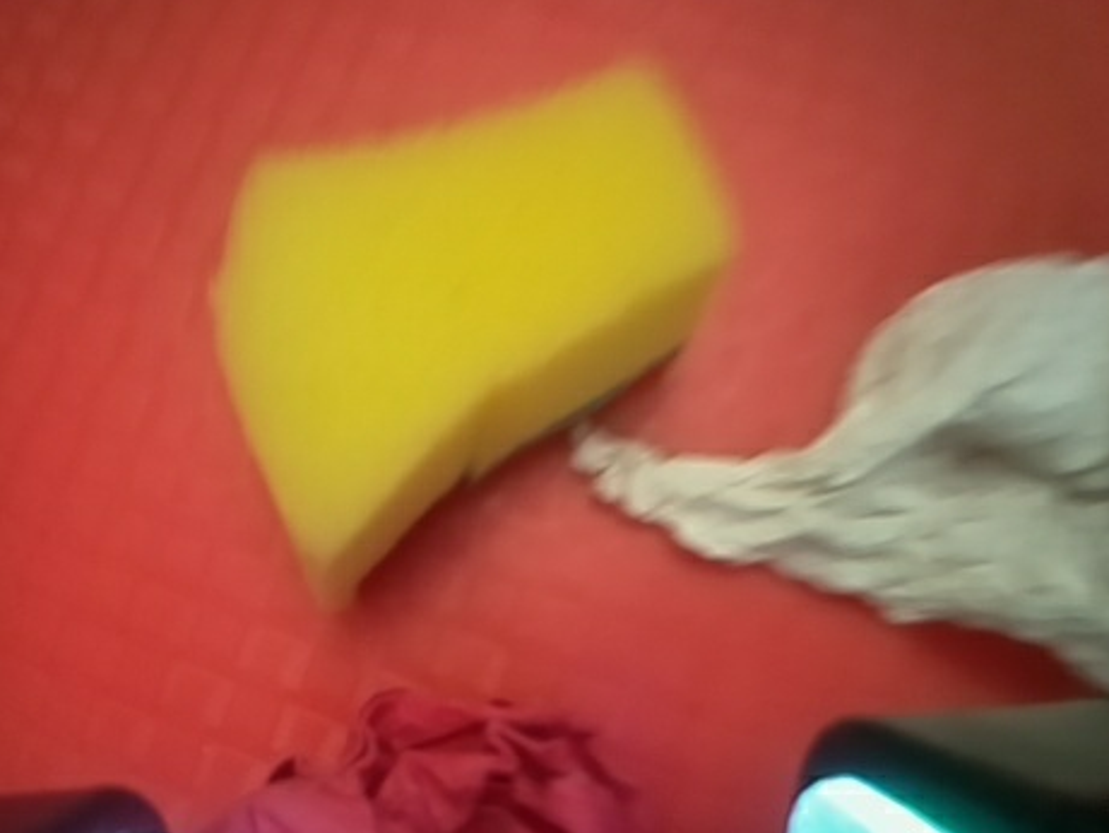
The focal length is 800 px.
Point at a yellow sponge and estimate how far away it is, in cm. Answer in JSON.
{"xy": [467, 314], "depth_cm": 7.7}
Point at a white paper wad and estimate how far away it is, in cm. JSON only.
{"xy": [1069, 494], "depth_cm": 9.4}
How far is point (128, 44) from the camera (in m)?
0.119
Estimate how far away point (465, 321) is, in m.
0.077
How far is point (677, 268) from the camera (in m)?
0.077
